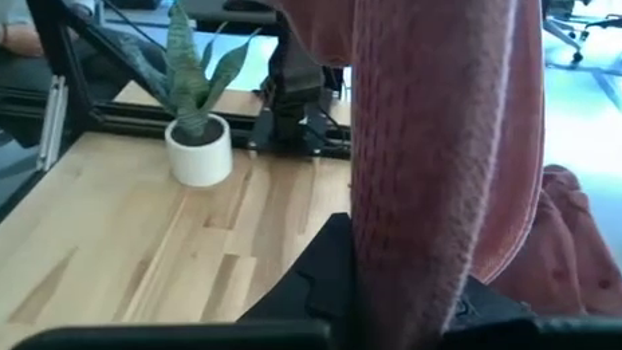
Prompt: please estimate depth for the surface at <229, 24>
Measure in cm.
Response: Roughly 107.4 centimeters.

Prompt: What's the spatial distance between the surface at <248, 162> and the surface at <573, 77> in cm?
Response: That's roughly 318.0 centimeters.

Prompt: the camera and the surface at <610, 83> more than 600 centimeters apart? Answer yes or no.
Response: no

